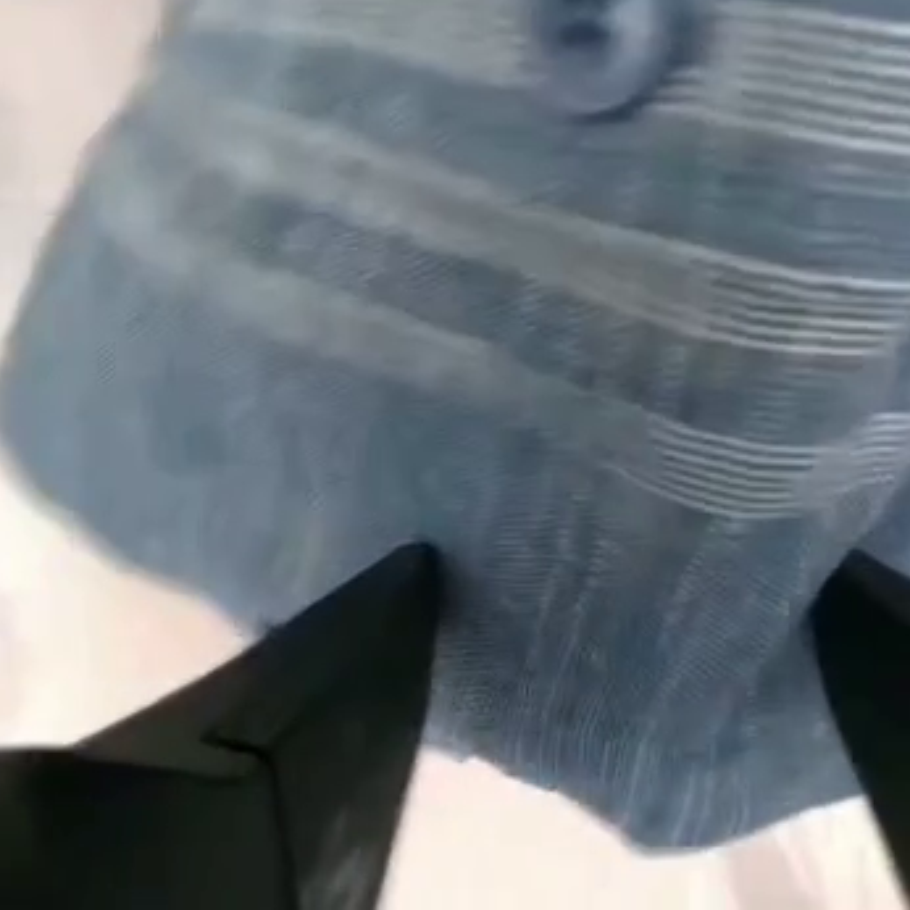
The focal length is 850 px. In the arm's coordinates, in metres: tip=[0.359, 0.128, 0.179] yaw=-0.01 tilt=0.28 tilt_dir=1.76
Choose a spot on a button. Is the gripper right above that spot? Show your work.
Button: pixel (585, 17)
Where the gripper would land: (625, 585)
Offset right in the image ~ -0.006 m
Offset up in the image ~ 0.069 m
Image right, in the arm's axes = (cos(yaw), sin(yaw)) = (cos(-0.01), sin(-0.01)) = (1.000, -0.010)
Image up, in the arm's axes = (-sin(yaw), cos(yaw)) = (0.010, 1.000)
Move = offset right * image right + offset up * image up = -0.006 * (1.000, -0.010) + 0.069 * (0.010, 1.000) = (-0.005, 0.069) m
New position = tip + move = (0.359, 0.128) + (-0.005, 0.069) = (0.354, 0.197) m
Length of the move = sqrt((-0.005)**2 + 0.069**2) = 0.069 m
Lined up (within 0.02 m)? 0.069 >= 0.02, so no
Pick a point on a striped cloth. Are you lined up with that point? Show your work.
Striped cloth: pixel (598, 353)
Where the gripper would land: (625, 585)
Offset right in the image ~ -0.003 m
Offset up in the image ~ 0.029 m
Image right, in the arm's axes = (cos(yaw), sin(yaw)) = (cos(-0.01), sin(-0.01)) = (1.000, -0.010)
Image up, in the arm's axes = (-sin(yaw), cos(yaw)) = (0.010, 1.000)
Move = offset right * image right + offset up * image up = -0.003 * (1.000, -0.010) + 0.029 * (0.010, 1.000) = (-0.003, 0.029) m
New position = tip + move = (0.359, 0.128) + (-0.003, 0.029) = (0.356, 0.157) m
Length of the move = sqrt((-0.003)**2 + 0.029**2) = 0.029 m
Lined up (within 0.02 m)? 0.029 >= 0.02, so no
